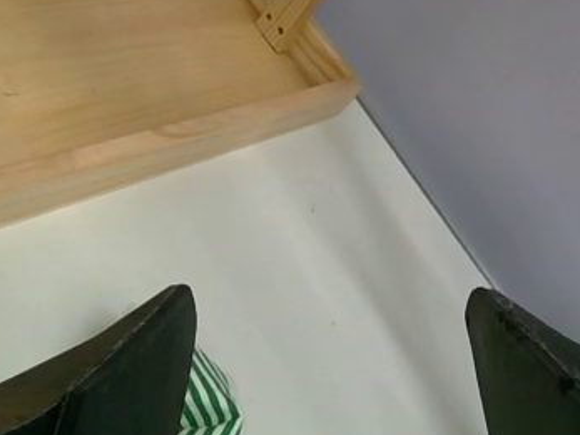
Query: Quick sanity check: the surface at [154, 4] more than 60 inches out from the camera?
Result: No
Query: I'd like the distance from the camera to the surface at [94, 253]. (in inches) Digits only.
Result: 19.6
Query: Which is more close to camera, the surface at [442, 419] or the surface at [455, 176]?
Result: surface at [442, 419]
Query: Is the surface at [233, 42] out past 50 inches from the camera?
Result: No
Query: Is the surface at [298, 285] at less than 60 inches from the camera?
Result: Yes
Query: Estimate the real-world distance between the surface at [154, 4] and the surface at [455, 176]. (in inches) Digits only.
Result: 16.1
